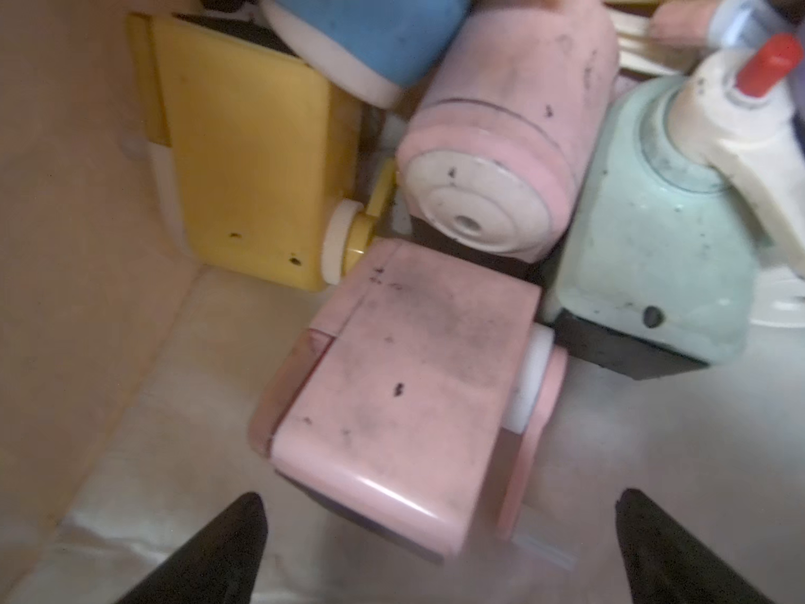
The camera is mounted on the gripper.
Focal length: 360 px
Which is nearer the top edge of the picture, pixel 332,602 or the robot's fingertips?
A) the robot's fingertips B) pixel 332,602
A) the robot's fingertips
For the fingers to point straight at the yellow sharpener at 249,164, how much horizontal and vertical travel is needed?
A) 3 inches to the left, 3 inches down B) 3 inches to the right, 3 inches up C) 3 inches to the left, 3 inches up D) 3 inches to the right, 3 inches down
C) 3 inches to the left, 3 inches up
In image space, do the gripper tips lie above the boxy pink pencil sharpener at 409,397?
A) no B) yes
A) no
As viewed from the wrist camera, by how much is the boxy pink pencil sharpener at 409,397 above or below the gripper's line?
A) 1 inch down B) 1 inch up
B) 1 inch up
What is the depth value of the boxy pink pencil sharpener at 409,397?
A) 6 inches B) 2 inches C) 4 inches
C) 4 inches
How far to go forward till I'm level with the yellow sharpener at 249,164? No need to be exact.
3 inches
